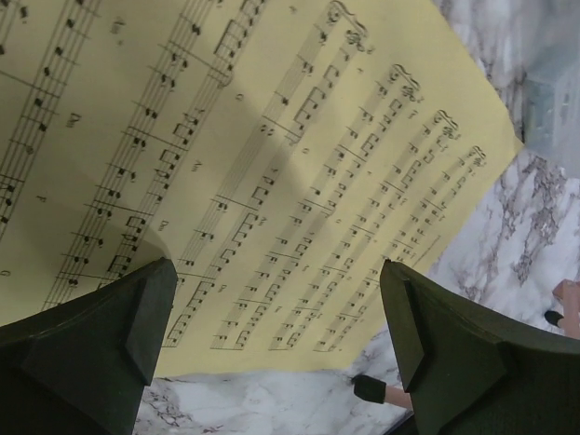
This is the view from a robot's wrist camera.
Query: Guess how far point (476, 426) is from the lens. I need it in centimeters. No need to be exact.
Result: 7 centimeters
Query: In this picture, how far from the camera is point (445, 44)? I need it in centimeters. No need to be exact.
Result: 16 centimeters
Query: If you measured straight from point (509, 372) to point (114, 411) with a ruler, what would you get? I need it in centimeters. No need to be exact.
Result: 10 centimeters
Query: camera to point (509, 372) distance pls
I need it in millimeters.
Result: 60 millimeters
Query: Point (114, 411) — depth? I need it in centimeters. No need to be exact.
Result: 10 centimeters
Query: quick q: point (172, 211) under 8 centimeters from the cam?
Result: No
